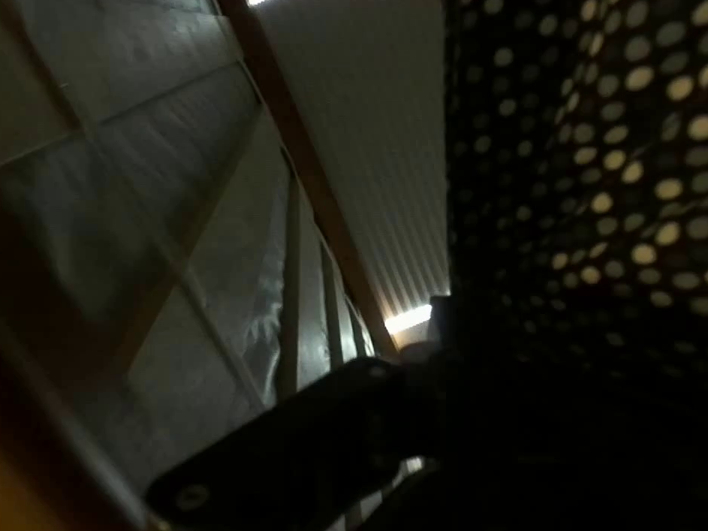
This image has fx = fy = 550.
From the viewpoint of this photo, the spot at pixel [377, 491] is 5 in away.
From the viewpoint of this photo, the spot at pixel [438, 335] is 6 in away.
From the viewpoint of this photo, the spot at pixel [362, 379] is 5 in away.
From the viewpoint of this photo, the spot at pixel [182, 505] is 3 in away.
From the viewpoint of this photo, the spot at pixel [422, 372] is 5 in away.
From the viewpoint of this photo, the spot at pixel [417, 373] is 5 in away.
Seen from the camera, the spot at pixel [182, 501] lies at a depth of 3 in.
